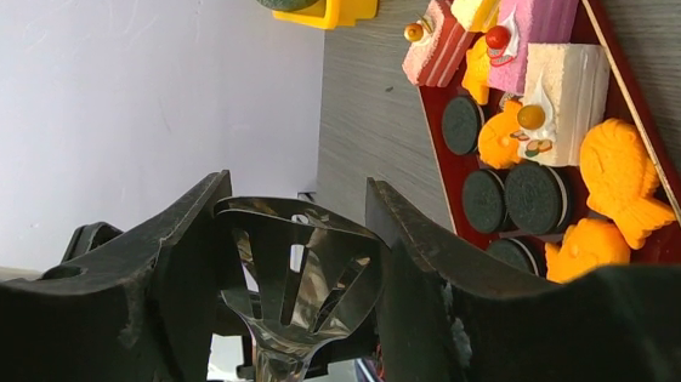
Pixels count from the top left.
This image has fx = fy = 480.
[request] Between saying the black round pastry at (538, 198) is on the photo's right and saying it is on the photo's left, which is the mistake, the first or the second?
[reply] The second.
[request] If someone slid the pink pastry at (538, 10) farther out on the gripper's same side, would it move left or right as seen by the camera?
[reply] Right.
